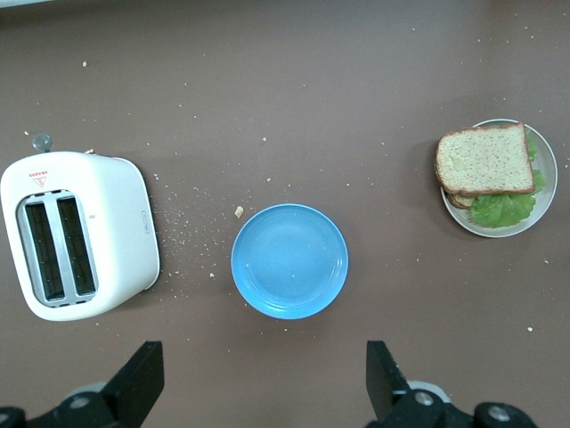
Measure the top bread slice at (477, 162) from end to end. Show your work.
Physical size: about 13.9 cm
Endpoints: (436, 167), (528, 157)
Size in the image = sqrt((528 - 436)^2 + (167 - 157)^2) = 93 px
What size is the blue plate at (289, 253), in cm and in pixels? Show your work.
Physical size: about 19.6 cm
Endpoints: (232, 261), (347, 261)
Size in the image = 347 - 232 = 115 px
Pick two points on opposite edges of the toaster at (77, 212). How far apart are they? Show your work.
Physical size: about 21.3 cm
Endpoints: (65, 151), (97, 314)
Size in the image = sqrt((97 - 65)^2 + (314 - 151)^2) = 166 px
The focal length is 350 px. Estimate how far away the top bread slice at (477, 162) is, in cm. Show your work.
Depth = focal length * physical size / size in the image = 350 * 13.9 / 93 = 52.3 cm
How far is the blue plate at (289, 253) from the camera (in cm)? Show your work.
Depth = focal length * physical size / size in the image = 350 * 19.6 / 115 = 59.7 cm
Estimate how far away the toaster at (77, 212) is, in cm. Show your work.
Depth = focal length * physical size / size in the image = 350 * 21.3 / 166 = 44.9 cm
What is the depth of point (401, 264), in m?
0.61
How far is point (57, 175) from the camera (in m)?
0.43
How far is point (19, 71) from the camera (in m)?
0.58
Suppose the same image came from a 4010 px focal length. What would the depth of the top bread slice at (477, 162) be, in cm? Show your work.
Depth = focal length * physical size / size in the image = 4010 * 13.9 / 93 = 599.3 cm
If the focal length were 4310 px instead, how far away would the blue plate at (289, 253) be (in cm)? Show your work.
Depth = focal length * physical size / size in the image = 4310 * 19.6 / 115 = 734.6 cm
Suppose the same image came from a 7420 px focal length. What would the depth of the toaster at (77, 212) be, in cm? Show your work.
Depth = focal length * physical size / size in the image = 7420 * 21.3 / 166 = 952.1 cm
